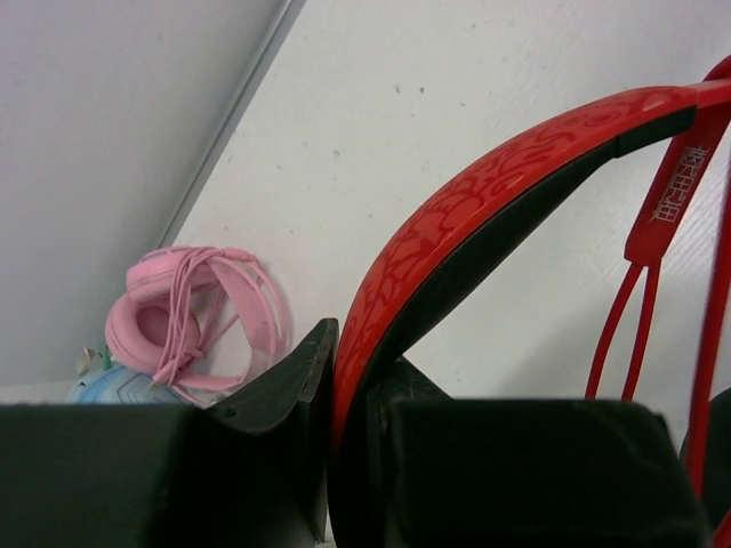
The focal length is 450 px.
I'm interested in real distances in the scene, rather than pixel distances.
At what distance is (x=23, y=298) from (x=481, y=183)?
2.324 feet

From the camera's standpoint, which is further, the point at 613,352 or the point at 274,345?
the point at 274,345

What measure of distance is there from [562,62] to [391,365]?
356 millimetres

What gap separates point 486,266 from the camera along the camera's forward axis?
0.295ft

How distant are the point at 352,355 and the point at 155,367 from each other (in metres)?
0.466

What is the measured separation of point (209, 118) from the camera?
1.980ft

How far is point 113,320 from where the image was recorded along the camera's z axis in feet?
1.586

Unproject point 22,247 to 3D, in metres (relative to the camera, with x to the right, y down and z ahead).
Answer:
(-0.437, -0.041, 0.556)

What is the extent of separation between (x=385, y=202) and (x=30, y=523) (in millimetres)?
415

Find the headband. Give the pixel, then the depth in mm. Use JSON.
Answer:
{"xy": [480, 188], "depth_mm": 90}

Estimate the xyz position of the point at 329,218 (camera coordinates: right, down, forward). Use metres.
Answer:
(-0.041, -0.064, 0.467)

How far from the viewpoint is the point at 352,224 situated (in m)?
0.452

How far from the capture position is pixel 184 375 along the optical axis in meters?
0.509

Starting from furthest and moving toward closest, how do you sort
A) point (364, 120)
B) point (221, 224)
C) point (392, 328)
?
point (221, 224) → point (364, 120) → point (392, 328)

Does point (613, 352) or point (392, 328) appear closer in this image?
point (392, 328)

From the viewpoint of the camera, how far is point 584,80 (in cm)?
34.6

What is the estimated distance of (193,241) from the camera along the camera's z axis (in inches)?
22.81

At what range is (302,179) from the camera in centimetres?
49.1
